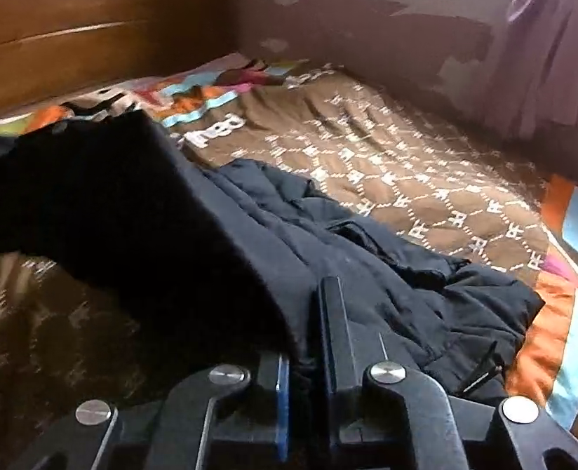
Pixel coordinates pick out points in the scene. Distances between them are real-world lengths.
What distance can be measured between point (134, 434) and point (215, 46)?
1605 mm

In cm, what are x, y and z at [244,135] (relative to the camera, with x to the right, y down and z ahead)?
(-9.9, -21.9, 93.3)

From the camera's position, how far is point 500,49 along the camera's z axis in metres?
1.030

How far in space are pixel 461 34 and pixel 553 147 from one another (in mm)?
444

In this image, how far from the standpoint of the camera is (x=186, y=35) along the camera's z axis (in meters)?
1.330

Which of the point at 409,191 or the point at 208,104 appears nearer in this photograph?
the point at 409,191

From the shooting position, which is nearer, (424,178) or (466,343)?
(466,343)

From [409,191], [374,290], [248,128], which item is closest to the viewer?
[374,290]

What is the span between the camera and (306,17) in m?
1.376

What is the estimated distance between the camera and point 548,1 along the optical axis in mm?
899

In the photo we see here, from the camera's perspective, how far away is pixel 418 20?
3.889 ft

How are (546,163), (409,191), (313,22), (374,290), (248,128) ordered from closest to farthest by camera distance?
(374,290) → (409,191) → (248,128) → (546,163) → (313,22)

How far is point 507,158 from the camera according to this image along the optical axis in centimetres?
103.5

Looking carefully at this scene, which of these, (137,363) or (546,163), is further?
(546,163)

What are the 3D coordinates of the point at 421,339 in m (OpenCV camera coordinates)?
(0.133, 0.110, 0.418)

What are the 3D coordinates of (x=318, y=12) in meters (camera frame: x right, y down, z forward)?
(0.100, -0.761, 1.345)

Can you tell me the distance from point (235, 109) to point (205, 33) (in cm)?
56.0

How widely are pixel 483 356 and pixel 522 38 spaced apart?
38.41 inches

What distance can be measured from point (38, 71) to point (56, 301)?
76.6cm

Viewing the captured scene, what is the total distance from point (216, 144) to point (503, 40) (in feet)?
2.762

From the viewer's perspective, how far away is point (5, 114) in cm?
90.2

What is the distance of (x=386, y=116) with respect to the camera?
3.554 ft

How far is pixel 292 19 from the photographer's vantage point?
141.0 centimetres
